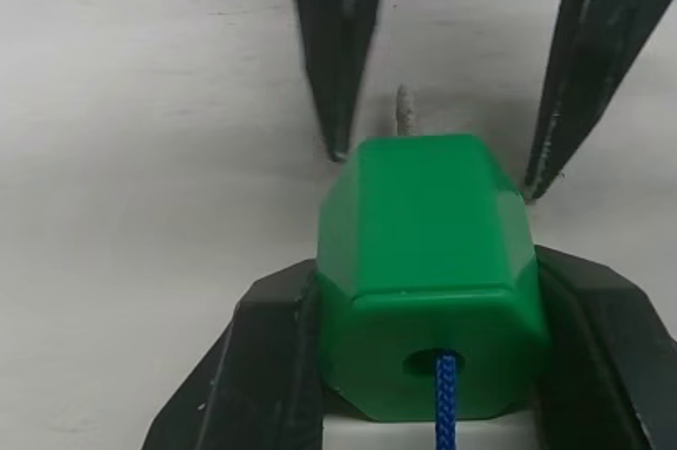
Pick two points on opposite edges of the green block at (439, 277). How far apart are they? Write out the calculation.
Physical size ≈ 2.8 cm
Endpoints: (320, 282), (539, 273)
Size in pixels = √((539 - 320)² + (282 - 273)²) = 219 px
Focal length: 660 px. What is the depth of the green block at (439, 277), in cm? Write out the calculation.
Distance = focal length × physical size / size in pixels = 660 × 2.8 / 219 = 8.4 cm
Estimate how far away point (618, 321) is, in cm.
7.1
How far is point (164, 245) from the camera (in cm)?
11.5
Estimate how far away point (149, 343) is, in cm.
10.2
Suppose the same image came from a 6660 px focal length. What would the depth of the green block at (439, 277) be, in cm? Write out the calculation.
Distance = focal length × physical size / size in pixels = 6660 × 2.8 / 219 = 85.2 cm
